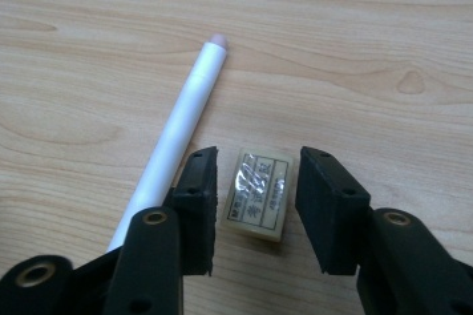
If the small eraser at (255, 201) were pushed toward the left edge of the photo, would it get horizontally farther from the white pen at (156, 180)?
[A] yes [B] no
B
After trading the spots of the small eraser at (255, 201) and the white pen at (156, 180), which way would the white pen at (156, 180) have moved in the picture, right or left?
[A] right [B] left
A
